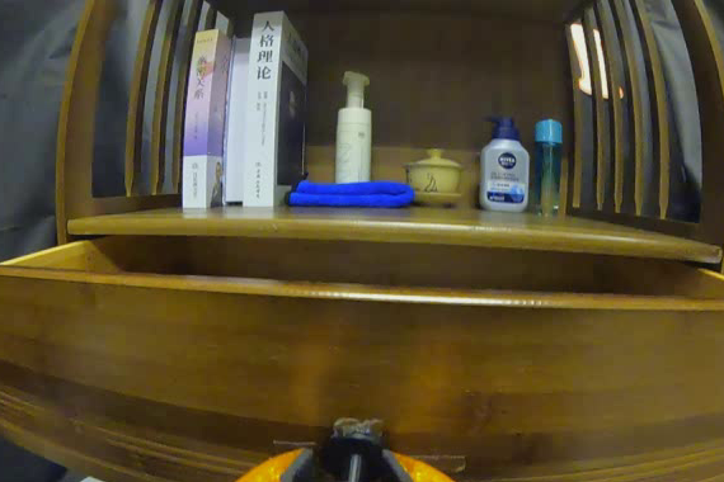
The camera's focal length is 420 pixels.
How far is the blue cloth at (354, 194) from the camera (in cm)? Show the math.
Physical size ≈ 13.3 cm
Endpoints: (290, 193), (413, 195)
Apparent size = √((413 − 290)² + (195 − 193)²) = 123 px
Distance = focal length × physical size ÷ apparent size = 420 × 13.3 ÷ 123 = 45.4 cm
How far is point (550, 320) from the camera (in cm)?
13.7
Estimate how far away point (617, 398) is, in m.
0.144
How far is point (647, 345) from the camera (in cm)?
13.7
